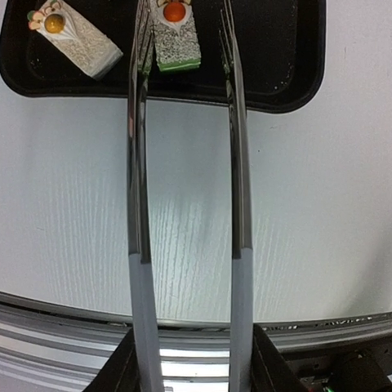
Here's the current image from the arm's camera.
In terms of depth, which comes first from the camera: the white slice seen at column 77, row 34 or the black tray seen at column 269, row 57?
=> the white slice
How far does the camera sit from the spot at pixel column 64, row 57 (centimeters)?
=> 18.1 centimeters
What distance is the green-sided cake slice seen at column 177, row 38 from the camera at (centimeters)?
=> 15.2 centimeters
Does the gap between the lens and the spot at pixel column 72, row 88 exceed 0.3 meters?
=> no
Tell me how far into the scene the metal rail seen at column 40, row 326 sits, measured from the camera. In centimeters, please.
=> 22.8 centimeters
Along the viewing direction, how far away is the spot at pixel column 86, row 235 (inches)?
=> 8.5 inches
